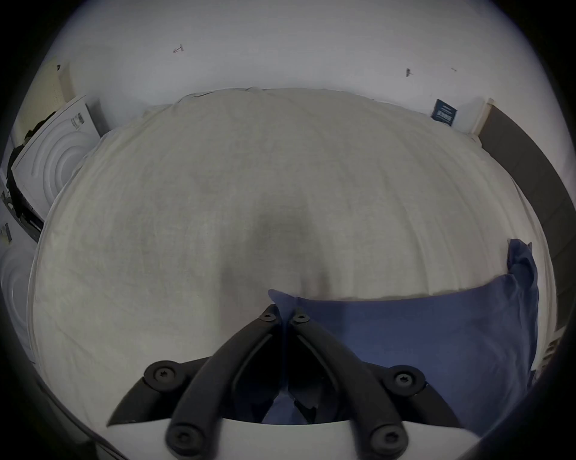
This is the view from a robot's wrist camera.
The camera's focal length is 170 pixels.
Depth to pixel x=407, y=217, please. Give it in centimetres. 16.5 centimetres.
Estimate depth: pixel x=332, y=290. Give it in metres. 0.126 metres.
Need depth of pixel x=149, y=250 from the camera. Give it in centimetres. 14.0 centimetres.
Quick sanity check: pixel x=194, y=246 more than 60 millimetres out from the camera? Yep.
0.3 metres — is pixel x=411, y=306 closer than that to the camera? Yep.
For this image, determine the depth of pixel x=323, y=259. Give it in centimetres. 13.9 centimetres.
